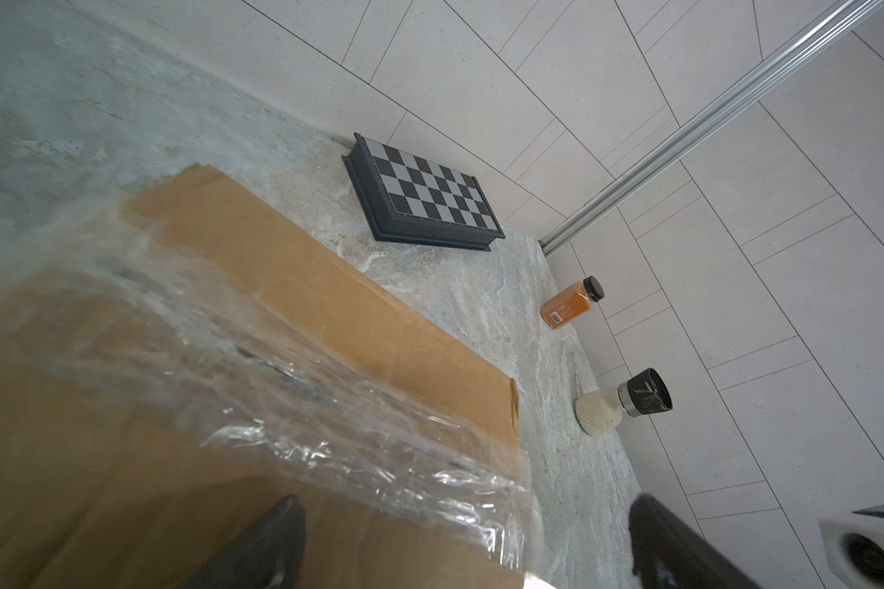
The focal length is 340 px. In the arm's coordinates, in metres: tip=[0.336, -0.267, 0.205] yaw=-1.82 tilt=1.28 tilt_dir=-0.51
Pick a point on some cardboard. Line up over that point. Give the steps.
Cardboard: pixel (122, 505)
Spot straight below the gripper: (252, 581)
Gap right in the picture ~ -0.073 m
Gap up in the picture ~ -0.003 m
Picture right, in the arm's axes = (cos(yaw), sin(yaw)) = (cos(-1.82), sin(-1.82)) = (-0.247, -0.969)
Picture up, in the arm's axes = (-sin(yaw), cos(yaw)) = (0.969, -0.247)
Move = gap right * picture right + gap up * picture up = -0.073 * (-0.247, -0.969) + (-0.003) * (0.969, -0.247) = (0.015, 0.071) m
Target = tip + move = (0.336, -0.267) + (0.015, 0.071) = (0.351, -0.196) m
Length of the move = sqrt(0.015**2 + 0.071**2) = 0.073 m
Lined up before moving (within 0.02 m)? 0.073 >= 0.02, so no
